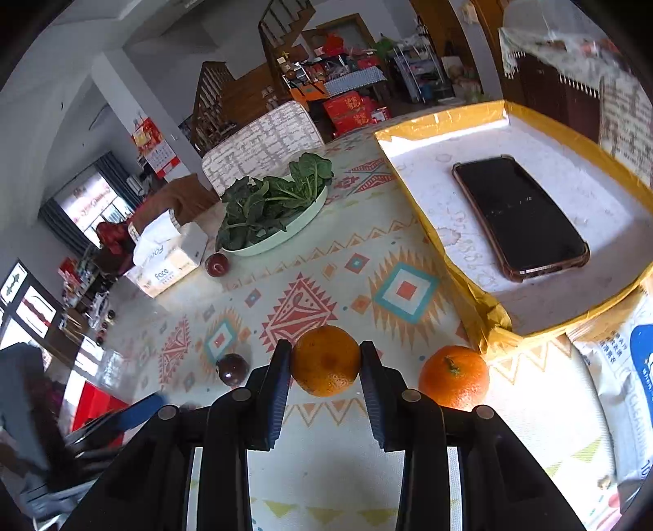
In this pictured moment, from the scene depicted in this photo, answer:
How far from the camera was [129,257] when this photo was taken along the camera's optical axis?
2867 millimetres

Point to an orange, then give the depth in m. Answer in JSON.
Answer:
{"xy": [325, 360], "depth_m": 0.101}

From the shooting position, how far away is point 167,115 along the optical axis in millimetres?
1920

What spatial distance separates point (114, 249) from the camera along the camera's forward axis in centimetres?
269.7

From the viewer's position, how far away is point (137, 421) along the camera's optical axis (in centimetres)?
15.6

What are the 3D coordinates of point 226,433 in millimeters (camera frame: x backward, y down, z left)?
(-57, 42, 27)

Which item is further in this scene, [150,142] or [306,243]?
[150,142]

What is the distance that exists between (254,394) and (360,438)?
0.278 feet

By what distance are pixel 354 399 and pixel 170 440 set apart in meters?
0.116

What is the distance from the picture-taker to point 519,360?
0.347 feet

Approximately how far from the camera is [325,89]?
200.9cm

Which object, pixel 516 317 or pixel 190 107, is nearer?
pixel 516 317

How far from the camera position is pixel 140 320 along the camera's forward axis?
1.292 ft

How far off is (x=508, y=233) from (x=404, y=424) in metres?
0.156

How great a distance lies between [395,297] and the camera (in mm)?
178

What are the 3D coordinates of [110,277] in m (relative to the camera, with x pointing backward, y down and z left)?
(-2.662, -0.071, 3.067)

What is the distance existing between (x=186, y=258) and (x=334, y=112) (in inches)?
76.42

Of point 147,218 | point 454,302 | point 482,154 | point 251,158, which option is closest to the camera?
point 454,302
